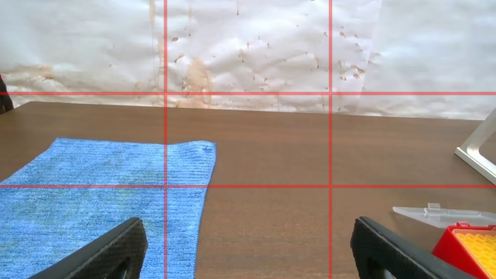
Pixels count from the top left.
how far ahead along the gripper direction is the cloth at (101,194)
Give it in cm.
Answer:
19.3
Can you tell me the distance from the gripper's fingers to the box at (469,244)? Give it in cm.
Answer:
25.5
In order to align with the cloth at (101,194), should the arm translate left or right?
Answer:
left
